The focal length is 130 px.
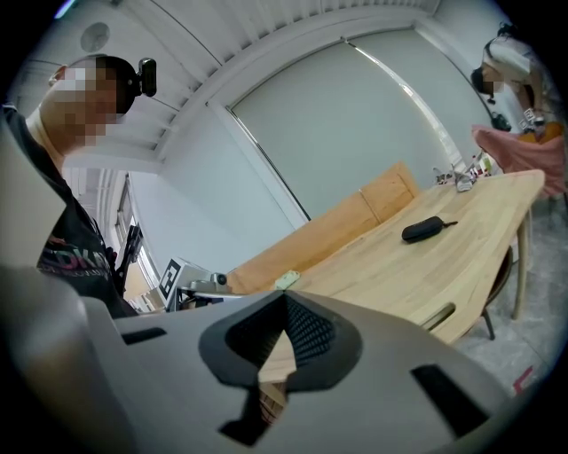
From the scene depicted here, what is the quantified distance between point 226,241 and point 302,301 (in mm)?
1196

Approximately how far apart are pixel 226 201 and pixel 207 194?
0.25 metres

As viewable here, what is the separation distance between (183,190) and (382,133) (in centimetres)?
204.7

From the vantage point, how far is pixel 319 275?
2.285ft

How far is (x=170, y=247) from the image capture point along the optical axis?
140.1 cm

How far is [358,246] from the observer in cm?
69.9

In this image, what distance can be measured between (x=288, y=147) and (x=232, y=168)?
517 mm

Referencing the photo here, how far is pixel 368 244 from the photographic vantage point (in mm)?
640

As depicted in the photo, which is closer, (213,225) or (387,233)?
(387,233)

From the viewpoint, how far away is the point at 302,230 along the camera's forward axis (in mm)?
926

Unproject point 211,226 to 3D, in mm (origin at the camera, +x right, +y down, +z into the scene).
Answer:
(-689, 31, 1178)

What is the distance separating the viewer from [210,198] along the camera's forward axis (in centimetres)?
114.5

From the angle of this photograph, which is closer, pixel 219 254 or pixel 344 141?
pixel 344 141

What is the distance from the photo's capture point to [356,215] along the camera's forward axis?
82.4cm

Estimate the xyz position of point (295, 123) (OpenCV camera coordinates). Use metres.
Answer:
(0.108, -0.903, 1.038)

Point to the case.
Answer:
[423,230]

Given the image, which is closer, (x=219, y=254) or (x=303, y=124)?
(x=303, y=124)

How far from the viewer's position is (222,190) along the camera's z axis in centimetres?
110.4
